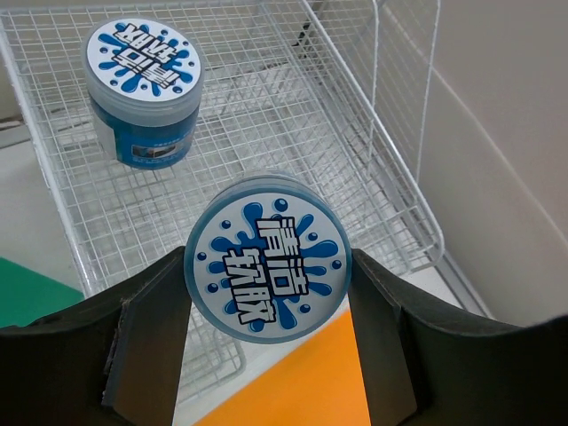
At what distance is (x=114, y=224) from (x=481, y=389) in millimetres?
429

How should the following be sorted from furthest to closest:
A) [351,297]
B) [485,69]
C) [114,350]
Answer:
[485,69], [351,297], [114,350]

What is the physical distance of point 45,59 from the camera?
38.5 cm

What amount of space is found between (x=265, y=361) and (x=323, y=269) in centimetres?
33.1

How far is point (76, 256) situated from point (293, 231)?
113mm

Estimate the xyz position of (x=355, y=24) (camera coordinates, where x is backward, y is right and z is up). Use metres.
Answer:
(-0.560, 0.112, 0.314)

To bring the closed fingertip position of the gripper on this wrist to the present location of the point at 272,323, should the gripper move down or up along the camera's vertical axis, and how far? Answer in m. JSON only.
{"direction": "down", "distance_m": 0.024}

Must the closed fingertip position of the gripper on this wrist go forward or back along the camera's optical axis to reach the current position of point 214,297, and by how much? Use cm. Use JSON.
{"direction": "back", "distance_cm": 2.1}

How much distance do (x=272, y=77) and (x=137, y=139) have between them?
0.420m

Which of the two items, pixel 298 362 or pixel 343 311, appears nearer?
pixel 298 362

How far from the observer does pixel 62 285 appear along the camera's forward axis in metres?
0.358

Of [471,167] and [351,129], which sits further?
[351,129]

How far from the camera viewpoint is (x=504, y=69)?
0.431m

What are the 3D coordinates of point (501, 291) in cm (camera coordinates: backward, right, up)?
(-57.0, 35.7, -12.2)

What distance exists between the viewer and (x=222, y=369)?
0.401 metres

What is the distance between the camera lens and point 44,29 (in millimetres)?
350

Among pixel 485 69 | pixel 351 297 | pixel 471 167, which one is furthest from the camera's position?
pixel 471 167

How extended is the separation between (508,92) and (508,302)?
0.338 m

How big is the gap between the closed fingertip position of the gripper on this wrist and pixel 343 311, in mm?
357

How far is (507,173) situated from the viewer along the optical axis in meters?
0.483

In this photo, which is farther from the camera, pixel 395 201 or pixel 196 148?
pixel 395 201

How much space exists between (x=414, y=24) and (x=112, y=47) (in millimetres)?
458

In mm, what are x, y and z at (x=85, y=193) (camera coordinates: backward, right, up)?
(-411, -240, 30)

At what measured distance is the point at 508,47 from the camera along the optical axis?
417 mm

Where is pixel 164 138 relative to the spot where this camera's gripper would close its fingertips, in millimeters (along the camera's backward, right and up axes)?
(-56, -66, 64)

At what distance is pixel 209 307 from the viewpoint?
129mm

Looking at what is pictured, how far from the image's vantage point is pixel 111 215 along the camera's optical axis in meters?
0.412
